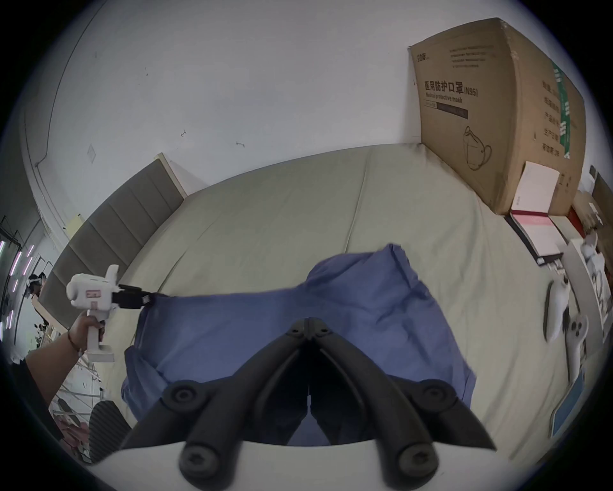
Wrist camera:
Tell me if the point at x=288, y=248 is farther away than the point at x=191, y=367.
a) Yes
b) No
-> a
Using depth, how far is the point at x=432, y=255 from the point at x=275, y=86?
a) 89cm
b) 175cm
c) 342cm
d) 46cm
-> a
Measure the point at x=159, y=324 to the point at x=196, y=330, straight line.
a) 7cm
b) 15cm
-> b
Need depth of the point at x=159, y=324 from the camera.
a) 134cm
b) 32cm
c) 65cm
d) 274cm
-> b
